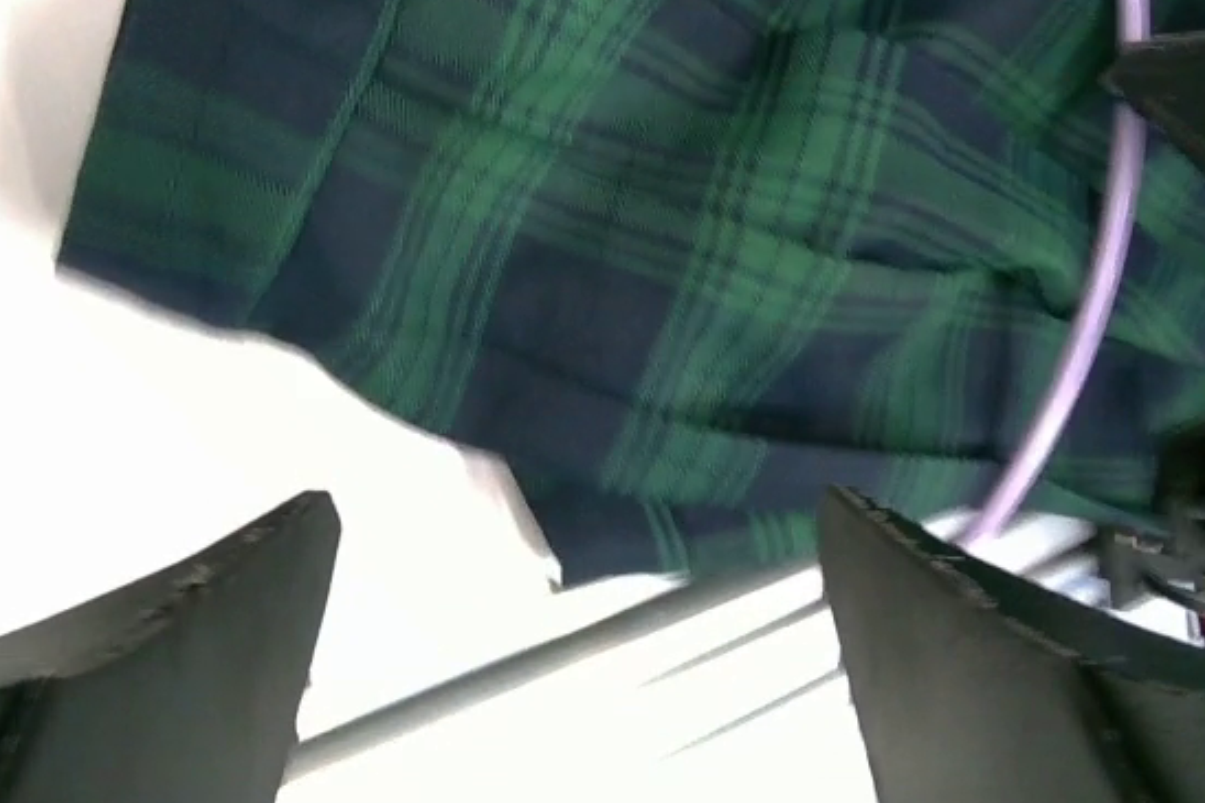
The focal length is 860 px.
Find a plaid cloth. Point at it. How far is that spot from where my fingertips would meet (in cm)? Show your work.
Where the fingertips would meet: at (569, 498), depth ~ 14.9 cm
Plaid cloth: at (678, 188), depth ~ 22.7 cm
Ahead = object depth - fingertip depth = 22.7 - 14.9 = 7.8 cm
Right of the fingertips ~ 2.8 cm
Down from the fingertips ~ -7.2 cm
Straight-line distance = sqrt(ahead**2 + right**2 + down**2) = sqrt(7.8**2 + 2.8**2 + (-7.2)**2) = 11.0 cm
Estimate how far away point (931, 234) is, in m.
0.242
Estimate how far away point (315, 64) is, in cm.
19.5
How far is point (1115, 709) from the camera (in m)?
0.068
